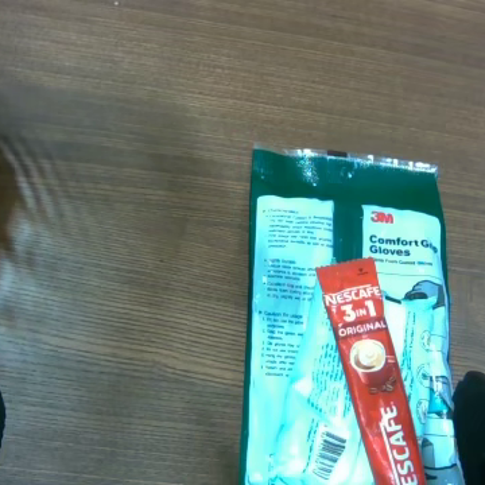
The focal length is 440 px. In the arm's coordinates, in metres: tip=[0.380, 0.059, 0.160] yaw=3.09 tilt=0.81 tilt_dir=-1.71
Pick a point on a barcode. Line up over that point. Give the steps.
Barcode: at (333, 443)
Where the gripper would land: (201, 401)
Gap right in the image ≈ 0.066 m
Gap up in the image ≈ -0.020 m
Image right, in the arm's axes = (cos(yaw), sin(yaw)) = (cos(3.09), sin(3.09)) = (-0.999, 0.052)
Image up, in the arm's axes = (-sin(yaw), cos(yaw)) = (-0.052, -0.999)
Move = gap right × image right + gap up × image up = 0.066 × (-0.999, 0.052) + (-0.020) × (-0.052, -0.999) = (-0.065, 0.023) m
Target = tip + move = (0.380, 0.059) + (-0.065, 0.023) = (0.315, 0.082) m
Length of the move = √((-0.065)² + 0.023²) = 0.069 m
Lined up already (within 0.02 m)? 0.069 ≥ 0.02, so no
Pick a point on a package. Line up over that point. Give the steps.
Package: at (345, 208)
Where the gripper would land: (201, 401)
Gap right in the image ≈ 0.091 m
Gap up in the image ≈ 0.123 m
Image right, in the arm's axes = (cos(yaw), sin(yaw)) = (cos(3.09), sin(3.09)) = (-0.999, 0.052)
Image up, in the arm's axes = (-sin(yaw), cos(yaw)) = (-0.052, -0.999)
Move = gap right × image right + gap up × image up = 0.091 × (-0.999, 0.052) + 0.123 × (-0.052, -0.999) = (-0.097, -0.118) m
Target = tip + move = (0.380, 0.059) + (-0.097, -0.118) = (0.283, -0.059) m
Length of the move = √((-0.097)² + (-0.118)²) = 0.153 m
Lined up already (within 0.02 m)? 0.153 ≥ 0.02, so no
